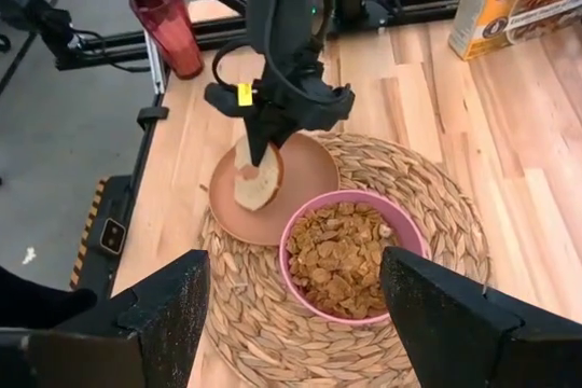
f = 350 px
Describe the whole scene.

A wooden table is seen from above, with a robot arm's black gripper holding a piece of bread over a plate. Beside it, a pink bowl of flakes sits on a round woven mat, and the jaws of the camera's own gripper show at the bottom. A red container and part of a box are near the top, and a grey floor is visible on the left.

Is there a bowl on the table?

Yes, there is.

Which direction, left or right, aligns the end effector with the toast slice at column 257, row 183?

left

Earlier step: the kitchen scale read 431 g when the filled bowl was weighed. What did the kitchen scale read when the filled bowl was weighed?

The scale read 431 g.

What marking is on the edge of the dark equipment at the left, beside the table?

It has a strip of black and yellow-orange diagonal stripes.

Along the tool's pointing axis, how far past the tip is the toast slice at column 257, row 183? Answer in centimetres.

35.6 centimeters

